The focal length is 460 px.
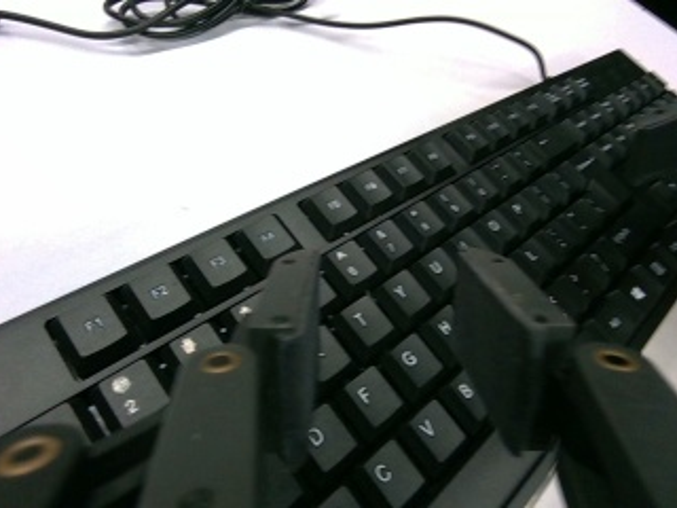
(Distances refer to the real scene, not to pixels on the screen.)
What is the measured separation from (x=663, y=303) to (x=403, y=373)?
0.137 metres

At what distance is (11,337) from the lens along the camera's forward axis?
11.9cm

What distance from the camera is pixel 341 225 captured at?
0.542 feet

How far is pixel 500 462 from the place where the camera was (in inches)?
5.36

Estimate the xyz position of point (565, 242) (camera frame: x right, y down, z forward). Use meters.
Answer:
(0.097, -0.005, 0.193)

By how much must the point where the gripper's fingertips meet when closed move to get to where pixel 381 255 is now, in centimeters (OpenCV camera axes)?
(0.3, -0.7, 5.0)

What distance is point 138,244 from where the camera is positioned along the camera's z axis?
0.164m

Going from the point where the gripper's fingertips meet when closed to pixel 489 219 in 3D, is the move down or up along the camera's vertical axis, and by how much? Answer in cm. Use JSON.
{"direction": "up", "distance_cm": 2.2}

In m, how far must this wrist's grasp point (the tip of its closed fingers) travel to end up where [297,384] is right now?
0.044

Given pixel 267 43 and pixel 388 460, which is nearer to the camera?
pixel 388 460

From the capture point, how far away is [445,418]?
0.137 meters

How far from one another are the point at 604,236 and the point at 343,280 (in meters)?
0.131

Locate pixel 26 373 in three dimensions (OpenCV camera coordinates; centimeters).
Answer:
(-7.8, 3.0, 11.6)

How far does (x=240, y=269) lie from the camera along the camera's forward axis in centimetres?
14.3

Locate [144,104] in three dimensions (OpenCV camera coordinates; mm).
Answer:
(-84, -65, 201)

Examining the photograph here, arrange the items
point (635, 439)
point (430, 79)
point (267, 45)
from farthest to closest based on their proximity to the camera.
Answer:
point (430, 79), point (267, 45), point (635, 439)

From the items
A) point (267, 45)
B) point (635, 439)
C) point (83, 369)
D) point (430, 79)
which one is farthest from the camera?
point (430, 79)

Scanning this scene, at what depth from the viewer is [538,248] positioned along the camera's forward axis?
18.6 cm

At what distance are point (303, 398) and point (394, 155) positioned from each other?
0.138 metres

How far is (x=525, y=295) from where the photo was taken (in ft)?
0.263

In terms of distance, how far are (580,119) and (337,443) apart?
0.224m

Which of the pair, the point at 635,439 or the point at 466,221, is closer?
the point at 635,439

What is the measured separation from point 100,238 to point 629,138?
0.893 feet

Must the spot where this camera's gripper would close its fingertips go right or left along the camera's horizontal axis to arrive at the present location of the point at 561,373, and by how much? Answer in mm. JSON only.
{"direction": "right", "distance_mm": 21}

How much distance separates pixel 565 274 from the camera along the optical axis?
183 millimetres

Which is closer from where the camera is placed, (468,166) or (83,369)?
(83,369)

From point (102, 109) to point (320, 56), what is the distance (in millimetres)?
118
